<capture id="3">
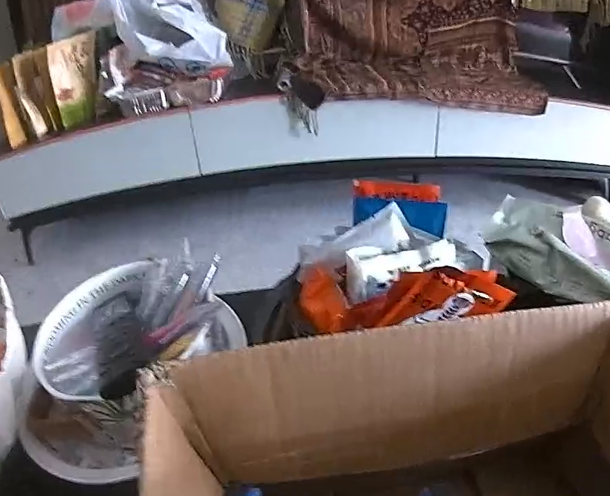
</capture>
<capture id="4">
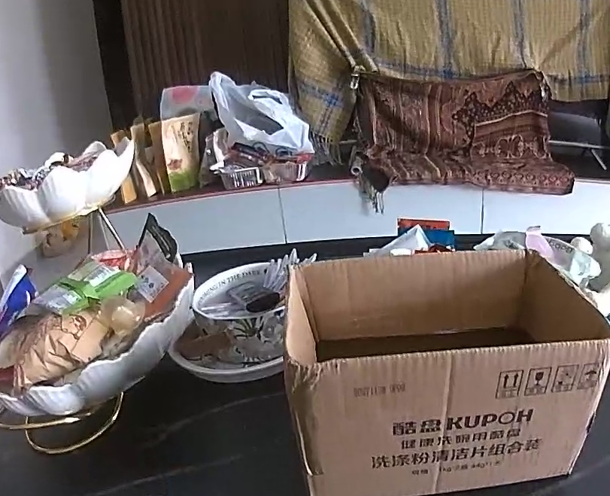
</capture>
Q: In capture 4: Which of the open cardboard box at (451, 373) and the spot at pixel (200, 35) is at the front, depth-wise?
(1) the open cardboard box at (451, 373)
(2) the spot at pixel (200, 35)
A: 1
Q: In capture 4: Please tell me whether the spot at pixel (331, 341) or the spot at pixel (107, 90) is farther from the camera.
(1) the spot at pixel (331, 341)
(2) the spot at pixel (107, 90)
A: 2
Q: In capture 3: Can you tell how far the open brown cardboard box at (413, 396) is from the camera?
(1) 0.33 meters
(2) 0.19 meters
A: 2
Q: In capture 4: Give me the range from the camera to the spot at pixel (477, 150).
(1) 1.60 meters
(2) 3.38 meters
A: 1
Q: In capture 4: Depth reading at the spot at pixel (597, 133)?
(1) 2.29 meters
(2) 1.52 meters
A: 2
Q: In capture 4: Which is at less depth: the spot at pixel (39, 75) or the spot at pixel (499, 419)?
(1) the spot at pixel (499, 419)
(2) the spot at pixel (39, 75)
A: 1
